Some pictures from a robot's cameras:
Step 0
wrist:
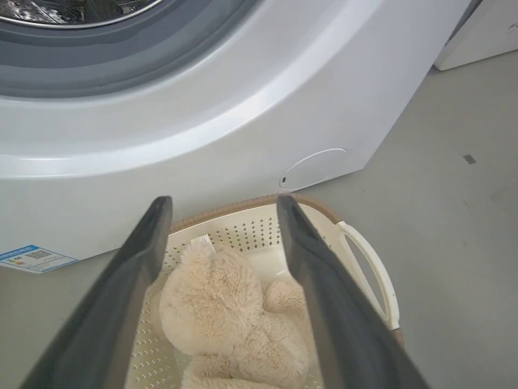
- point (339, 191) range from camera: 20.1 inches.
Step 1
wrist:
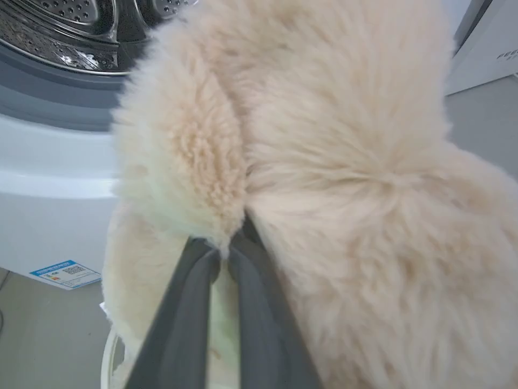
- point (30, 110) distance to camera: 7.9 inches.
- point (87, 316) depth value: 18.2 inches.
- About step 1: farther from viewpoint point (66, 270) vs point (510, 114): Point (510, 114).
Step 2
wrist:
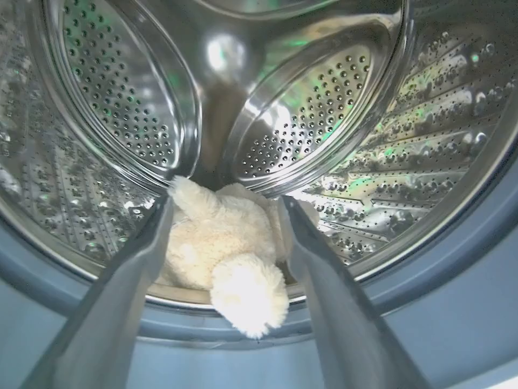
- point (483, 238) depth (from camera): 6.9 inches.
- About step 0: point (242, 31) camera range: 8.1 inches.
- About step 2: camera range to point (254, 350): 8.2 inches.
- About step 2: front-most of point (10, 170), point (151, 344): Point (10, 170).
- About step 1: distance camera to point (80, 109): 8.6 inches.
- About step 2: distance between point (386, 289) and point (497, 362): 2.8 inches.
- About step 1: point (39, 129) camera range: 8.6 inches.
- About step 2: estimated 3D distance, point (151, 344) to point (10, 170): 6.0 inches.
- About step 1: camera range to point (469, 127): 25.5 inches.
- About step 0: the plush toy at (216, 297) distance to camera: 11.9 inches.
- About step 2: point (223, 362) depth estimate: 7.8 inches.
